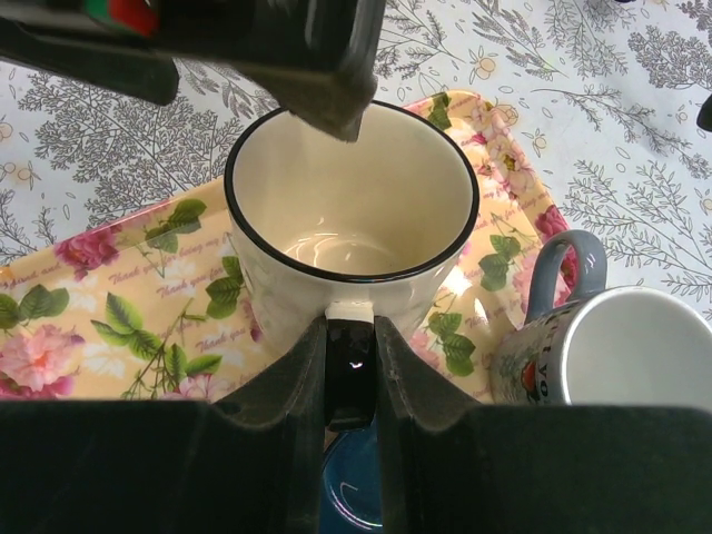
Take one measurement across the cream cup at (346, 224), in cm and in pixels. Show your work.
Real span ≈ 8.4 cm
Endpoints: (233, 237), (478, 209)
Apparent span = √((478 − 233)² + (237 − 209)²) = 247 px
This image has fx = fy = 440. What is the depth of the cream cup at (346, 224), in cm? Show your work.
Depth = focal length × real span ÷ apparent span = 440 × 8.4 ÷ 247 = 15.0 cm
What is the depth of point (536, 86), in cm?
28.9
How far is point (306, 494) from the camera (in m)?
0.069
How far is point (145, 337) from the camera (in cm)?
22.1
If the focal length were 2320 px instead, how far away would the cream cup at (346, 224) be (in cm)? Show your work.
Depth = focal length × real span ÷ apparent span = 2320 × 8.4 ÷ 247 = 78.9 cm
